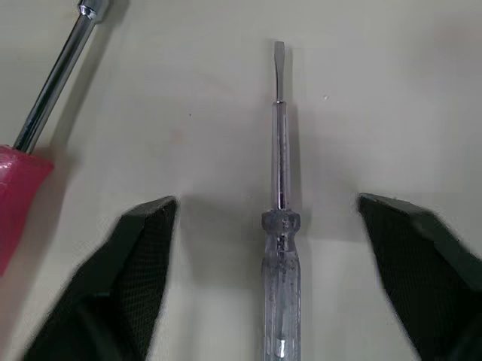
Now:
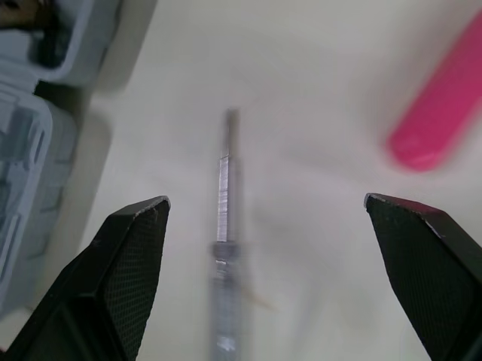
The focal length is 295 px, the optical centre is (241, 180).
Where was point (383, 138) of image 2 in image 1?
out of view
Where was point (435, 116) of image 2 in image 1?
out of view
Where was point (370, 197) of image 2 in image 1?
on the gripper
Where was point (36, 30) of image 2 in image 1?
out of view
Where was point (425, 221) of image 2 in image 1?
on the gripper
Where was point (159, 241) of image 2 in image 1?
on the gripper
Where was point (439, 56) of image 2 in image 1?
out of view
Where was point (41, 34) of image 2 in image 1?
out of view
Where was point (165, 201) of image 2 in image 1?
on the gripper
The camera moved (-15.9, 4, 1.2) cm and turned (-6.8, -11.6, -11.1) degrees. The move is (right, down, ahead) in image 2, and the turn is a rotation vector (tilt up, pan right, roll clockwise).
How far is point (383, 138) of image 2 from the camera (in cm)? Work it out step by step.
In image 1: out of view, so can't triangulate
Depth ≈ 12.0 cm
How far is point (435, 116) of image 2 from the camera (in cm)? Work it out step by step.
In image 1: out of view, so can't triangulate
Depth ≈ 10.3 cm
